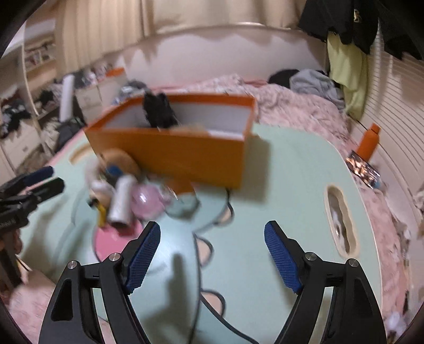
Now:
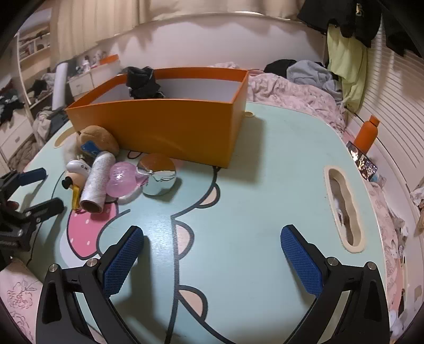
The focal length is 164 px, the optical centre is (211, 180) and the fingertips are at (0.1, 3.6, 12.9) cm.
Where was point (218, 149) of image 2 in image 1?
[232, 176]
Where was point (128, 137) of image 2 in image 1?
[148, 160]
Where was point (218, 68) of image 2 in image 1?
[228, 94]
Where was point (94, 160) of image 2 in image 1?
[116, 181]
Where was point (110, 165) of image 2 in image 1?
[133, 187]
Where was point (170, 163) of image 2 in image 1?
[191, 189]
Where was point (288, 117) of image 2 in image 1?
[292, 138]
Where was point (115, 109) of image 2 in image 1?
[135, 137]
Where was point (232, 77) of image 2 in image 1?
[241, 102]
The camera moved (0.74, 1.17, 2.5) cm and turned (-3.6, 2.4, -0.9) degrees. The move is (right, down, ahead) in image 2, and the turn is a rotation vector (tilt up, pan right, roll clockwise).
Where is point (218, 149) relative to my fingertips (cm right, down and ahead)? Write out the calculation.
Same point in image 1: (232, 176)
Lens distortion: too large to triangulate
Depth by eye ≈ 14.2 cm
Right of the camera = (x - centre x) · depth / focal length = (218 - 211) · 14.2 / 164 = 0.6 cm
Down from the camera = (y - centre y) · depth / focal length = (149 - 180) · 14.2 / 164 = -2.7 cm
From the fingertips = (right, down, depth) - fingertips = (0.6, -2.7, 14.2) - (0.1, 3.6, 12.9) = (0.5, -6.3, 1.3) cm
Between the fingers? no
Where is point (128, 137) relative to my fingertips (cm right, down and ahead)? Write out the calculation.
Same point in image 1: (148, 160)
Lens distortion: too large to triangulate
Depth by eye ≈ 16.1 cm
Right of the camera ≈ -9.2 cm
Down from the camera ≈ -4.8 cm
From the fingertips = (right, down, depth) - fingertips = (-9.2, -4.8, 16.1) - (0.1, 3.6, 12.9) = (-9.3, -8.4, 3.2) cm
Between the fingers? no
